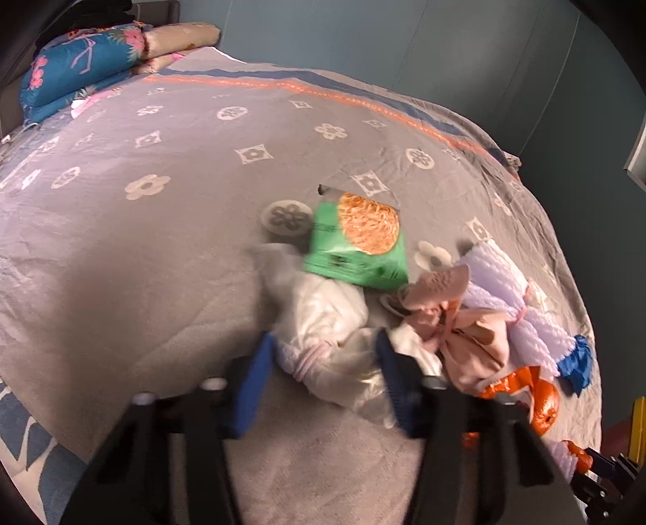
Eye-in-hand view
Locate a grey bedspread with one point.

column 161, row 250

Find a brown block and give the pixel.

I can't answer that: there isn't a brown block in the photo.

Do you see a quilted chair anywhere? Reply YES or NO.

NO

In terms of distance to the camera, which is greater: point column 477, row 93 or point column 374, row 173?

Point column 477, row 93

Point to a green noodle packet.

column 359, row 242

